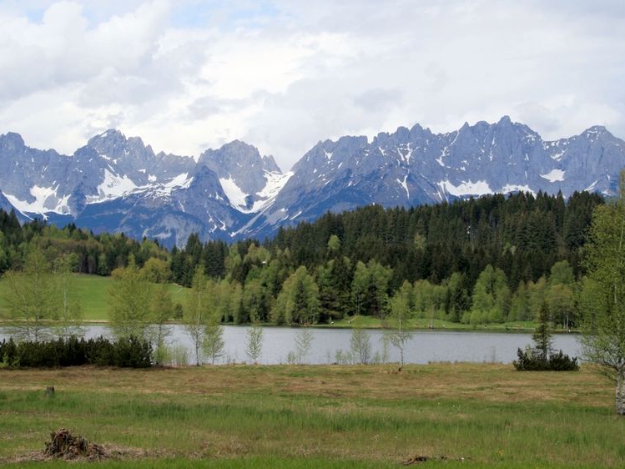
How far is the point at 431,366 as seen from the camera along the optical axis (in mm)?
68933

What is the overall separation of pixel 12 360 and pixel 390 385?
28403mm

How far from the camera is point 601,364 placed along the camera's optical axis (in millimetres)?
40100

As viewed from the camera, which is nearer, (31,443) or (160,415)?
(31,443)

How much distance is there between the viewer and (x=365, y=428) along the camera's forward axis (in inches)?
1199

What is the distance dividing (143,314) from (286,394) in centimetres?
3522

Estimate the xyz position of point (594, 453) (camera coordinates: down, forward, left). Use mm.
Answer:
(7442, 25270, -9575)

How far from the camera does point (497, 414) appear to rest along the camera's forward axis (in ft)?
118

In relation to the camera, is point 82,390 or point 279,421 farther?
point 82,390

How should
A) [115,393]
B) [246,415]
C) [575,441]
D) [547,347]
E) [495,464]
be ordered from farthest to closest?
1. [547,347]
2. [115,393]
3. [246,415]
4. [575,441]
5. [495,464]

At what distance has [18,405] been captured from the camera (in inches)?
1424

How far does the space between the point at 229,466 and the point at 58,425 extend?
12.6m

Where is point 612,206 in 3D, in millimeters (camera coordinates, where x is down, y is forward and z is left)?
(-1598, 42548, -17162)

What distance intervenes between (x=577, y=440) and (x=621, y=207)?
18.6m

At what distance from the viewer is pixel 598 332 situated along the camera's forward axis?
39591 millimetres

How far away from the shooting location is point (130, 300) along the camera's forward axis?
251ft

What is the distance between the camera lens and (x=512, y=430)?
3020 cm

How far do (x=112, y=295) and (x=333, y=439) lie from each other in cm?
5479

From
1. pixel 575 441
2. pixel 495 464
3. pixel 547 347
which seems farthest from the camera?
pixel 547 347

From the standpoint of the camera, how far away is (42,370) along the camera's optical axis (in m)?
55.1

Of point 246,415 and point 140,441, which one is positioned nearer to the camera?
point 140,441

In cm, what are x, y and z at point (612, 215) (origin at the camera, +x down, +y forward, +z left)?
(-105, 4163, -1675)

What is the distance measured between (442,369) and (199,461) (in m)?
46.2
